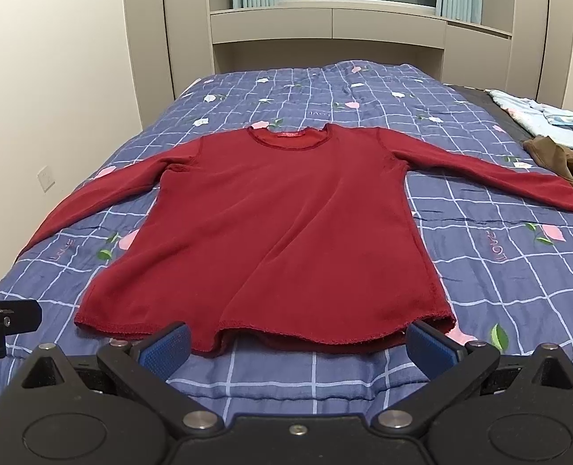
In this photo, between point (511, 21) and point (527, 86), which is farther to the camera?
point (527, 86)

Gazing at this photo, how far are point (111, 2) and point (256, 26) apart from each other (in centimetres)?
90.8

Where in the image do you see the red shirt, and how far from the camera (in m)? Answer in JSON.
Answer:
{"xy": [277, 227], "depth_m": 0.406}

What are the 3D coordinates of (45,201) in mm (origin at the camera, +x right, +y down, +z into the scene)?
(-1064, -146, 1185)

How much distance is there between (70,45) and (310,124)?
137.8 centimetres

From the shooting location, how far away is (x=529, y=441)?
3.9 centimetres

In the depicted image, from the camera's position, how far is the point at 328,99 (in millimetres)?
938

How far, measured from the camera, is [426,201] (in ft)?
1.462

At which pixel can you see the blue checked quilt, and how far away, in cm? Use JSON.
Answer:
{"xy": [517, 293], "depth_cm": 29.2}

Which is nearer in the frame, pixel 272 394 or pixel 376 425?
pixel 376 425

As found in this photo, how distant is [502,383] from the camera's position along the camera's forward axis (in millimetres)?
72

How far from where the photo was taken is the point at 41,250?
0.404 meters

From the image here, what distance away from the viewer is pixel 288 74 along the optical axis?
1258 millimetres

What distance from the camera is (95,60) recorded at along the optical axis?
1409 millimetres

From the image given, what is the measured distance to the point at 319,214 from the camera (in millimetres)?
411

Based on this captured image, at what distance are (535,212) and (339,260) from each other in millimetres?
350

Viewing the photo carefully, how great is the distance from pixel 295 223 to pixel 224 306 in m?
0.145

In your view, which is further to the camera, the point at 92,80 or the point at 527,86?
the point at 527,86

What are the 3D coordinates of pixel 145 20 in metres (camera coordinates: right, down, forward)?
(-0.871, -1.308, 1.602)
